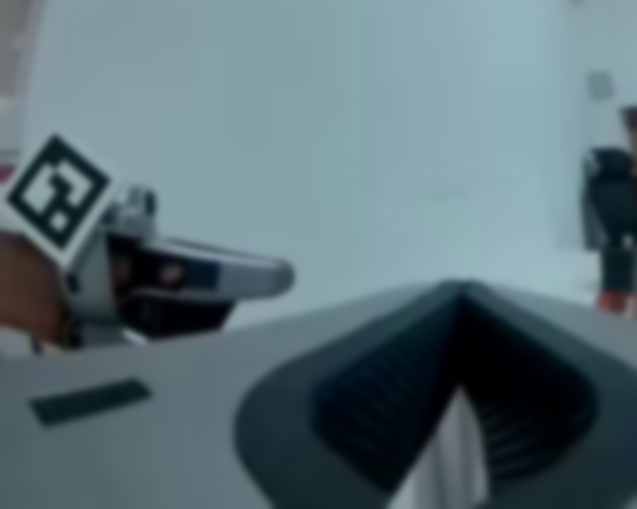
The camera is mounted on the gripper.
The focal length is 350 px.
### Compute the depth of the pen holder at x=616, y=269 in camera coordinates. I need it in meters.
0.660 metres.

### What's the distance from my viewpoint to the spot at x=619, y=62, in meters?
1.373 metres.

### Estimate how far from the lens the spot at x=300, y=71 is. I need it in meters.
0.494 metres.

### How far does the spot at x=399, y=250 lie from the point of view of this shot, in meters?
0.655 metres.

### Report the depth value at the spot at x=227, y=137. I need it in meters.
0.459 metres.

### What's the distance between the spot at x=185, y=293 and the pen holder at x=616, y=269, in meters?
0.854 metres.

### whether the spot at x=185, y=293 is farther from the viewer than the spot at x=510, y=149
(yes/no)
No.

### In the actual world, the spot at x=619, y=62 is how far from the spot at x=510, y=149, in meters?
1.501 metres.

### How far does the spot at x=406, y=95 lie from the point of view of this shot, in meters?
0.625 metres.

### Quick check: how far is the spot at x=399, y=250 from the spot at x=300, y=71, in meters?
0.354 metres.

